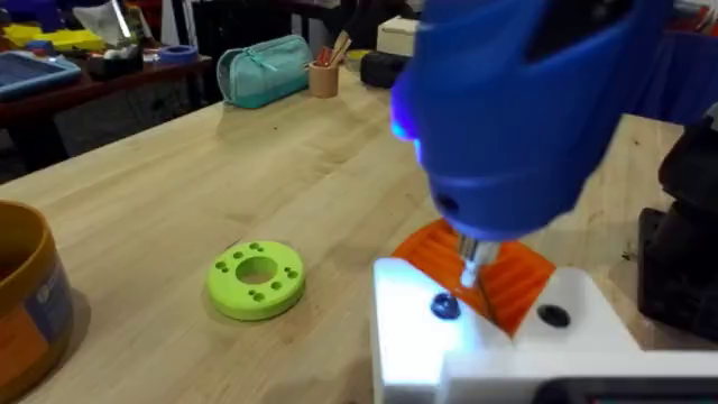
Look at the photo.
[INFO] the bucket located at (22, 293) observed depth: 27 centimetres.
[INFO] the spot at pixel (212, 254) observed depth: 42 centimetres.
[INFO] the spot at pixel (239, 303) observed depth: 34 centimetres.
